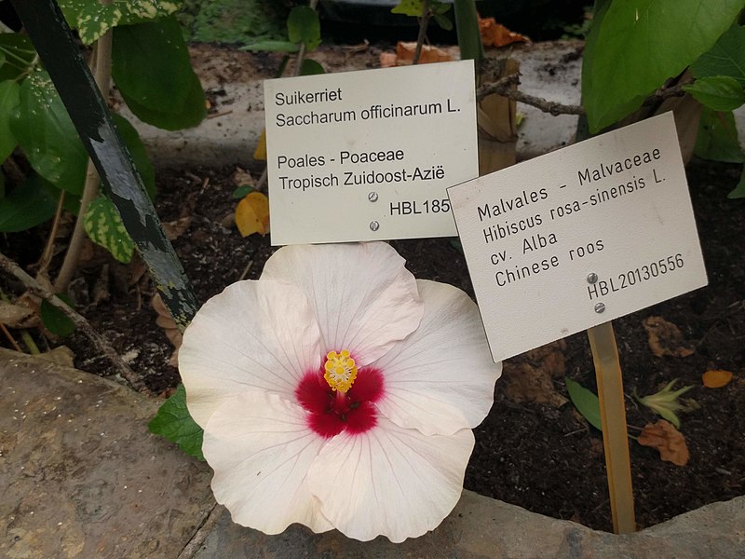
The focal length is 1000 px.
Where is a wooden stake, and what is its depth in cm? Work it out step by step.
Position in the image: (614, 425)
Edges: (602, 324), (625, 533)
Apparent span = √((625 − 602)² + (533 − 324)²) = 210 px
Actual span ≈ 8.7 cm
Depth = focal length × actual span / apparent span = 1000 × 8.7 / 210 = 41.4 cm
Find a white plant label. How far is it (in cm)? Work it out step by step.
Position in the image: (580, 236)
Edges: (476, 290), (684, 180)
Apparent span = √((684 − 476)² + (290 − 180)²) = 235 px
Actual span ≈ 9.5 cm
Depth = focal length × actual span / apparent span = 1000 × 9.5 / 235 = 40.4 cm
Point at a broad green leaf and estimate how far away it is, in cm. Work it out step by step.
Position in the image: (48, 134)
Edges: (26, 79), (73, 193)
Apparent span = √((73 − 26)² + (193 − 79)²) = 123 px
Actual span ≈ 5.9 cm
Depth = focal length × actual span / apparent span = 1000 × 5.9 / 123 = 48.0 cm
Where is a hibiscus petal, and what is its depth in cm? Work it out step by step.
Position in the image: (352, 294)
Edges: (279, 250), (413, 328)
Apparent span = √((413 − 279)² + (328 − 250)²) = 155 px
Actual span ≈ 6.5 cm
Depth = focal length × actual span / apparent span = 1000 × 6.5 / 155 = 41.9 cm
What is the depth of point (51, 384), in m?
0.466
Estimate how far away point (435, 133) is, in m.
0.425
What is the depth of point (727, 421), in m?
0.516
